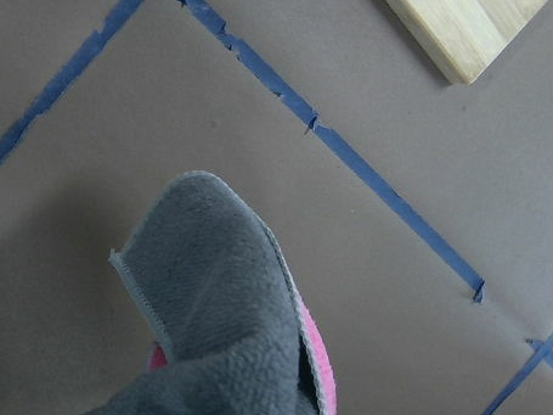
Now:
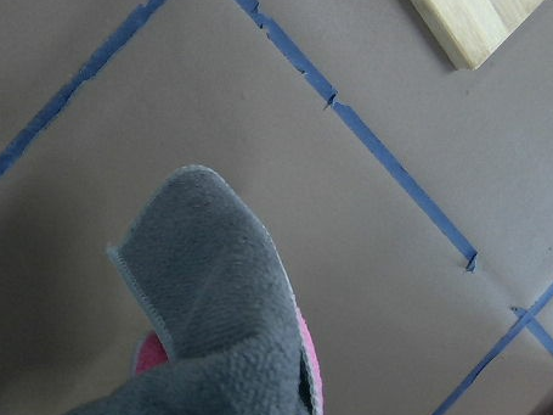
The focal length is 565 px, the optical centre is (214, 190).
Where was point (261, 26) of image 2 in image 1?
[230, 47]
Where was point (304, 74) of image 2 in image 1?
[280, 97]
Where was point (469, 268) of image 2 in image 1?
[476, 299]
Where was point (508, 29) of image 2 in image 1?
[505, 38]
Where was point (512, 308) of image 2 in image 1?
[527, 340]
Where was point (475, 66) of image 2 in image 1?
[471, 80]
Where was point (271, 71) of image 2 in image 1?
[244, 95]
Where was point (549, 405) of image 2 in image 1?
out of view
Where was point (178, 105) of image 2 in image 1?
[142, 136]
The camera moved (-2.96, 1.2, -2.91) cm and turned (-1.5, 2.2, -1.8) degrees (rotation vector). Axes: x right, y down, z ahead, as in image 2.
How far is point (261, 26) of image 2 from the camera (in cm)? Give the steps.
Match in image 1: (230, 47)
Lens distortion: small
Without the rotation = (230, 47) rotated by (1.5, -2.2, 1.8) degrees = (213, 31)
Shift in x = 213 - 261 = -48 px
Pixels from centre = 213 - 214 = -1 px
Depth = (focal length × move right - pixels from centre × move ahead) / shift = (565 × (-2.96) - (-1) × (-2.91)) / (-48) = (-1672.4 - 2.91) / (-48) = -1675.31 / (-48) = 34.9 cm
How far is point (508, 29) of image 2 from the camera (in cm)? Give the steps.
Match in image 1: (505, 38)
Lens distortion: small
Without the rotation = (505, 38) rotated by (1.5, -2.2, 1.8) degrees = (485, 34)
Shift in x = 485 - 508 = -23 px
Pixels from centre = 485 - 214 = 271 px
Depth = (focal length × move right - pixels from centre × move ahead) / shift = (565 × (-2.96) - 271 × (-2.91)) / (-23) = (-1672.4 - (-788.61)) / (-23) = -883.79 / (-23) = 38.4 cm
